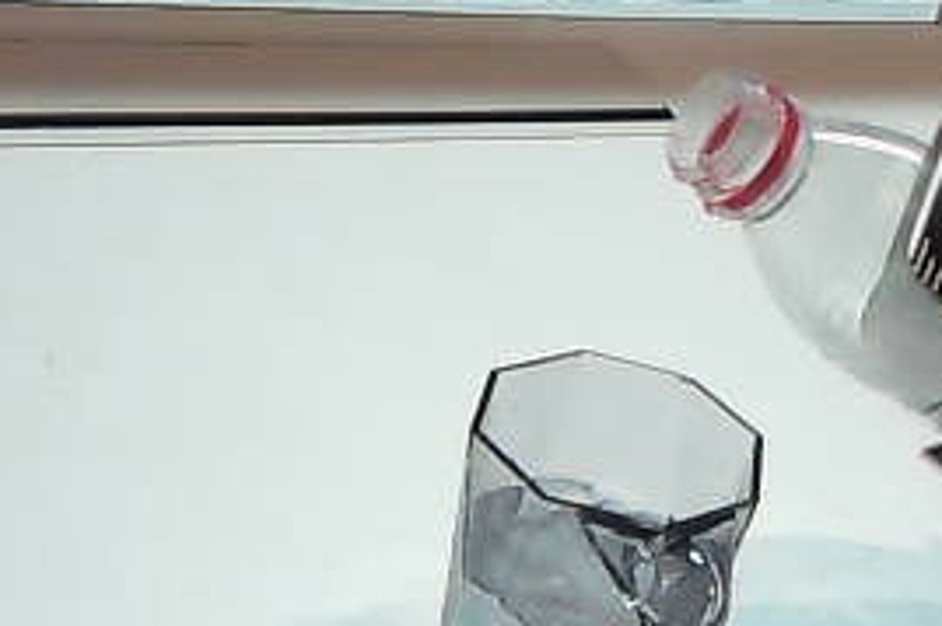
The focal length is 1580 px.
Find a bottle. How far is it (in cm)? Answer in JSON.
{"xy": [831, 253], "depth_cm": 41.5}
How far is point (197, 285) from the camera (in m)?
0.636
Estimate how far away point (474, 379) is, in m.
0.627
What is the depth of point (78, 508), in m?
0.511
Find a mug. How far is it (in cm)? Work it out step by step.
Location: (597, 568)
Opposite edges: (452, 546), (727, 616)
Span in the image = √((727 − 452)² + (616 − 546)²) = 284 px
Real span ≈ 7.7 cm
Depth = focal length × real span ÷ span in the image = 1580 × 7.7 ÷ 284 = 42.8 cm
